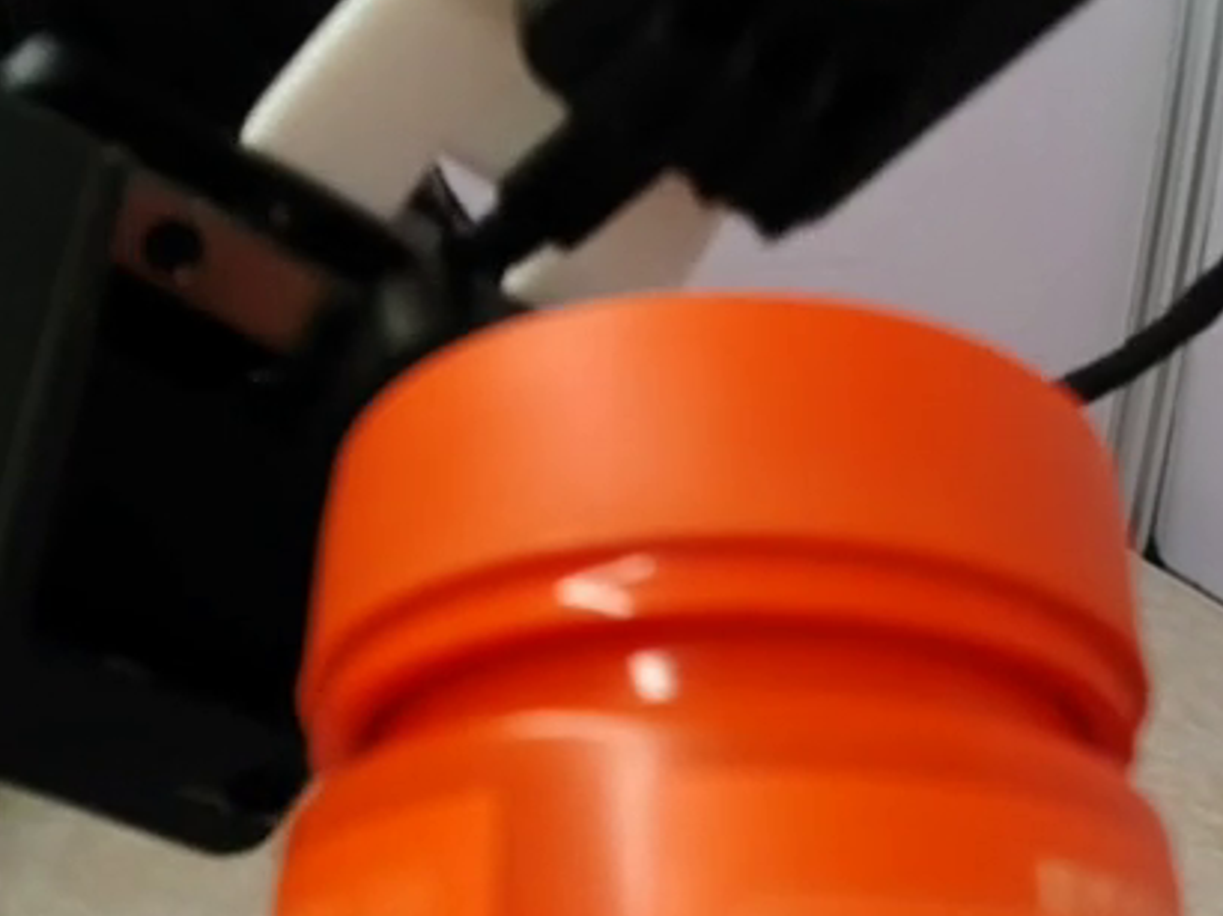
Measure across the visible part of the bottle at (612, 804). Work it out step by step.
Actual size ≈ 4.2 cm
Opposite edges: (305, 804), (1143, 804)
Size in pixels = 1143 - 305 = 838 px
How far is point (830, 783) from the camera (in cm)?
6.3
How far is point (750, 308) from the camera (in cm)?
7.4
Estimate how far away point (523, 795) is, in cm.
6.4
